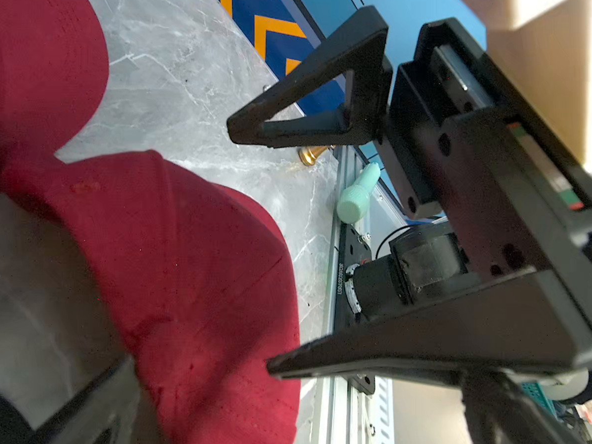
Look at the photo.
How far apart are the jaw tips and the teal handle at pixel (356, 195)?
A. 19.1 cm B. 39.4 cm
B.
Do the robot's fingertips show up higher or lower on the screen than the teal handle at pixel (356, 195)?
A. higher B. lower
B.
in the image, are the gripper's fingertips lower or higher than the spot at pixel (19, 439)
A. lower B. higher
B.
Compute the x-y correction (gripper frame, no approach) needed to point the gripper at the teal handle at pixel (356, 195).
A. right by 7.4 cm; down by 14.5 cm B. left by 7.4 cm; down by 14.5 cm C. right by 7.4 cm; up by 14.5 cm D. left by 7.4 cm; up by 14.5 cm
A.
